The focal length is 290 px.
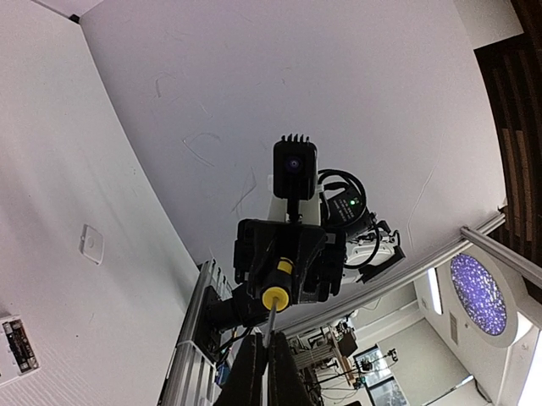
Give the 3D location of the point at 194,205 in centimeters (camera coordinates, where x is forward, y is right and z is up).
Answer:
(69.3, -16.7, -1.7)

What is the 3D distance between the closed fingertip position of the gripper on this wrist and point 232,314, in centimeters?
48.8

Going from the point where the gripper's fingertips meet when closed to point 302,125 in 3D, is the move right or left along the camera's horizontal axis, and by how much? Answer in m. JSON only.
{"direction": "right", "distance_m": 0.093}

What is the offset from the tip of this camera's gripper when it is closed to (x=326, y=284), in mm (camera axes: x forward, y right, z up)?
(155, 57, -25)

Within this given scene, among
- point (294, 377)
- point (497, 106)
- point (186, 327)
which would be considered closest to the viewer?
point (294, 377)

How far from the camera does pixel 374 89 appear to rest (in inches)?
25.01

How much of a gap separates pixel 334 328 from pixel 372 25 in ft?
10.425

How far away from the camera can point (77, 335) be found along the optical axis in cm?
24.9

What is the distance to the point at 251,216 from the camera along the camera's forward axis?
70.7cm

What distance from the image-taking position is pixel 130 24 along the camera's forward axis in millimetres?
570

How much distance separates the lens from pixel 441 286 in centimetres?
385.3

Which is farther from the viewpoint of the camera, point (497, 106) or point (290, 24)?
point (497, 106)

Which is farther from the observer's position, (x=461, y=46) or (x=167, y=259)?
(x=461, y=46)

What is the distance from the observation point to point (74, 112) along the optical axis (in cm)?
41.8

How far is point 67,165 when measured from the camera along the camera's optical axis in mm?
359

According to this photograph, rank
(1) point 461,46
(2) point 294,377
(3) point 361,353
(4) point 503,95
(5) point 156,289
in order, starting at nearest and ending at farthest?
(2) point 294,377 → (5) point 156,289 → (1) point 461,46 → (4) point 503,95 → (3) point 361,353

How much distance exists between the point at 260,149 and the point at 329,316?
0.502m

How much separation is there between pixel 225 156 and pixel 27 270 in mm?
502

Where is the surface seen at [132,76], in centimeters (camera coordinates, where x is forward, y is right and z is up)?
(60.6, -31.4, 29.3)

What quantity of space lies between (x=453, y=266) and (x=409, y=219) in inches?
119.07

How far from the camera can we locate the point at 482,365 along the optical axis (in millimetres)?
3040

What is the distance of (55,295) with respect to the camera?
24.6cm

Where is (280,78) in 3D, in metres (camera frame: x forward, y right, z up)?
(0.625, 0.041, 0.275)

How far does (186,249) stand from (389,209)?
52.8cm

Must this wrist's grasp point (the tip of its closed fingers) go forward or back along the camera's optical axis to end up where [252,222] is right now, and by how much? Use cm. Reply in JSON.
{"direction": "forward", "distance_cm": 15.2}

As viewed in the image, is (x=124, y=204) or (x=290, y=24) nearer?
(x=124, y=204)

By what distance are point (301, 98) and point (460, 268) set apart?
3.284 meters
